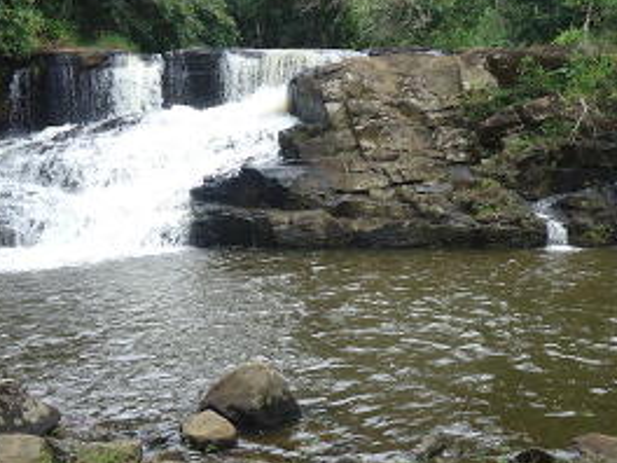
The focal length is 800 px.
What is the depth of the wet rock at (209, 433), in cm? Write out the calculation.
Edge pixels: (180, 431), (238, 431)
Real size ≈ 39.4 cm
Apparent size = 238 - 180 = 58 px
Depth = focal length · real size / apparent size = 800 · 39.4 / 58 = 543.4 cm
